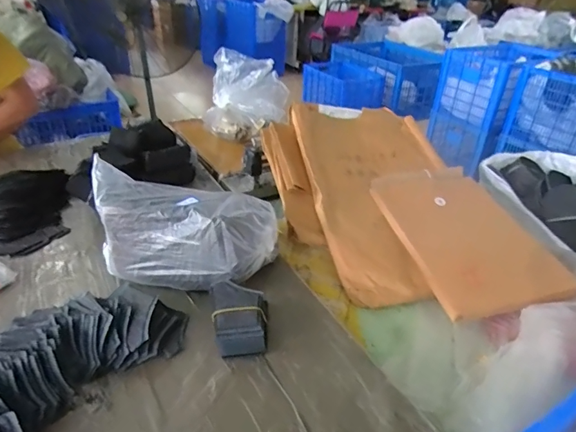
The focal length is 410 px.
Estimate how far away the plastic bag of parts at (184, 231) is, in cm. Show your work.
Edge pixels: (94, 204), (277, 252)
True size: about 32.3 cm
Apparent size = sqrt((277 - 94)^2 + (252 - 204)^2) = 189 px
Depth = focal length * true size / apparent size = 410 * 32.3 / 189 = 70.1 cm
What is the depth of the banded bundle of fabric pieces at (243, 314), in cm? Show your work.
Edge pixels: (229, 281), (229, 357)
True size: about 11.3 cm
Apparent size = 357 - 281 = 76 px
Depth = focal length * true size / apparent size = 410 * 11.3 / 76 = 61.0 cm
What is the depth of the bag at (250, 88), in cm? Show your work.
Edge pixels: (253, 58), (237, 141)
True size: about 25.0 cm
Apparent size = sqrt((253 - 237)^2 + (141 - 58)^2) = 85 px
Depth = focal length * true size / apparent size = 410 * 25.0 / 85 = 120.6 cm
